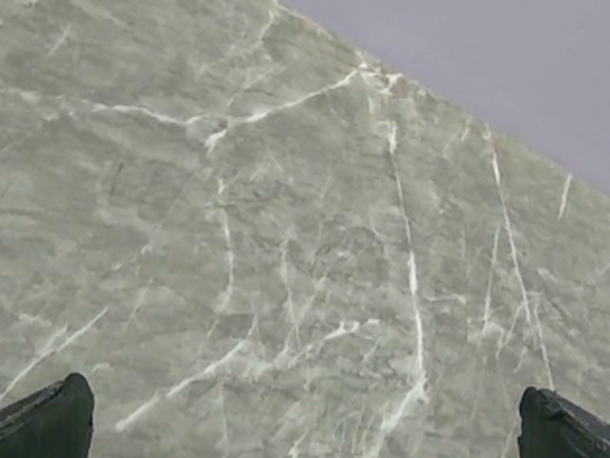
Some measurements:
Work out how far point (x=603, y=326) is from the camera's viewpoint. Tell me briefly.
Answer: Somewhere near 0.545 m.
Depth-wise, which is further back, point (x=45, y=174) or point (x=306, y=4)? Answer in a sentence.
Answer: Point (x=306, y=4) is deeper.
Work out which of point (x=364, y=187) and point (x=176, y=278) is closer to the camera. Answer in a sentence.
Answer: Pretty sure it's point (x=176, y=278).
What's the depth to point (x=176, y=235)? Answer in a sentence.
Answer: That's 0.387 m.
How far does the camera sit from point (x=176, y=152)? Tell me briefly.
Answer: Looks like 0.417 m.
dist point (x=364, y=187) to point (x=306, y=4)? Tell me briefly.
Answer: Close to 0.151 m.
Any idea how far point (x=45, y=174) is from point (x=176, y=235)? Tell me briefly.
Answer: Just about 0.068 m.
What's the spatial distance between point (x=176, y=152) and point (x=176, y=278)? Answer in a sentence.
Answer: My estimate is 0.079 m.
